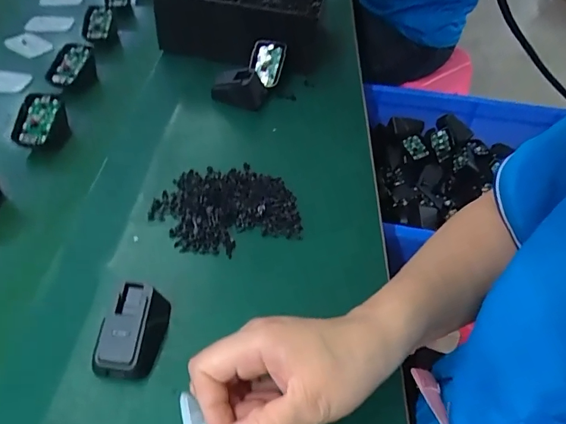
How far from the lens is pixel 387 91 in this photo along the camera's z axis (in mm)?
865

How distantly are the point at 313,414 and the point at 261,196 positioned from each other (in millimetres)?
263

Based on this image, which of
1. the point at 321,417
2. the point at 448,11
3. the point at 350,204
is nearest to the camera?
the point at 321,417

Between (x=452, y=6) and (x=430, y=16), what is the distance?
0.06m

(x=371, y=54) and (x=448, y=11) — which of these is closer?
(x=448, y=11)

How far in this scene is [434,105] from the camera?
2.856 ft

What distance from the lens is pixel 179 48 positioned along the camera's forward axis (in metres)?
0.66

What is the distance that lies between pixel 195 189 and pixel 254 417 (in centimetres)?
26.9

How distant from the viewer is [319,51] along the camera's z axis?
67.7 cm

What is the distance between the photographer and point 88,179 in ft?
1.64

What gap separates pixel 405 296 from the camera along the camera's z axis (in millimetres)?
282

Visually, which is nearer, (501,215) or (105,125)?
(501,215)

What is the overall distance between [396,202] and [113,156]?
43.8 centimetres

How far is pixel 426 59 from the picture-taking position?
3.723ft

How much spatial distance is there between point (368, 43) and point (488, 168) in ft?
1.53

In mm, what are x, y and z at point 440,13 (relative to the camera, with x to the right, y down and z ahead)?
(362, -458, 1013)

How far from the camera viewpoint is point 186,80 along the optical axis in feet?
2.08

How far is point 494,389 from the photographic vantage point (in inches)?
8.63

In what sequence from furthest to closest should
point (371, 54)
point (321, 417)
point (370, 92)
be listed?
1. point (371, 54)
2. point (370, 92)
3. point (321, 417)

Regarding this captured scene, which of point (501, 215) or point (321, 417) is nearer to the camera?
point (321, 417)

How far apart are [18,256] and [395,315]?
36.7cm

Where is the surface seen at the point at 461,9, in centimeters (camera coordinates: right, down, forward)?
(42.0, -47.6, 103.6)

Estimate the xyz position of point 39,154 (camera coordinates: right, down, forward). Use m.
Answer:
(-0.264, -0.063, 0.475)
